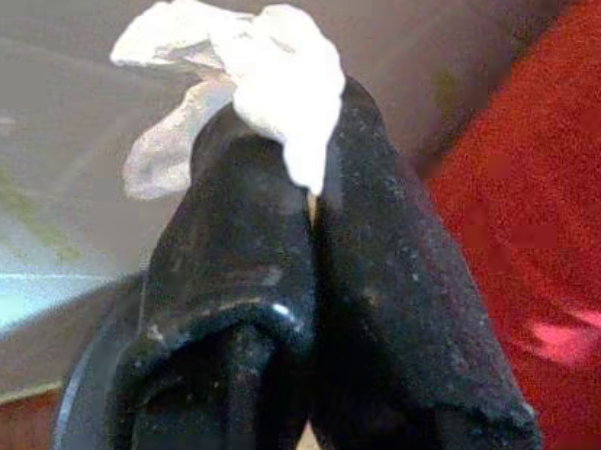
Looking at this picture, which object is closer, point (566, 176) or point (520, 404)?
point (520, 404)

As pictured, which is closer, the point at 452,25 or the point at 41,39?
the point at 41,39

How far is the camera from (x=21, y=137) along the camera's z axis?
0.260 meters

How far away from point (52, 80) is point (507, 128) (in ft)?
0.650

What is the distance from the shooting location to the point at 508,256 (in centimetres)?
29.7

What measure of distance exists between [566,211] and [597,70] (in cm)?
6.5

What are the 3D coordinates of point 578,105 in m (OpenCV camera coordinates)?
(0.103, -0.045, 0.218)

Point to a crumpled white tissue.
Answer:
(237, 77)

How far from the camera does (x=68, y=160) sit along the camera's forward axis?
0.948 ft

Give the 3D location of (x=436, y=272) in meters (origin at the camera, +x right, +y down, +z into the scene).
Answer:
(0.013, 0.005, 0.059)

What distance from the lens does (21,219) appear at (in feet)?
1.083

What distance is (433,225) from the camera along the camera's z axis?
0.209ft

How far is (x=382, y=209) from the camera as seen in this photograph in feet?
0.200

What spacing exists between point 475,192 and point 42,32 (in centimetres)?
21.4

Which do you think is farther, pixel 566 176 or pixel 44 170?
pixel 44 170

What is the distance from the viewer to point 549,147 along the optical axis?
0.788 ft

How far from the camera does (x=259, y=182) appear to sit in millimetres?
60

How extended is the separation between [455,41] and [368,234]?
261 millimetres
